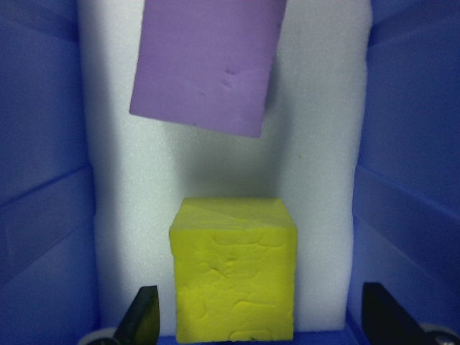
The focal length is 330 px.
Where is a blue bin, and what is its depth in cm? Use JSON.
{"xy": [406, 200], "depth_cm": 15.9}
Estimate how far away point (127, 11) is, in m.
0.192
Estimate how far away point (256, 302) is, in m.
0.164
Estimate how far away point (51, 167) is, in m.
0.169
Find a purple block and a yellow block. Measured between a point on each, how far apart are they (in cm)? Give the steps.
Purple block: pixel (206, 52), depth ≈ 14.1 cm
Yellow block: pixel (233, 246), depth ≈ 15.9 cm
Difference across the image ≈ 8.7 cm
Depth difference = 15.9 - 14.1 = 1.8 cm
Distance = √(difference across the image² + depth difference²) = √(8.7² + 1.8²) = 8.9 cm
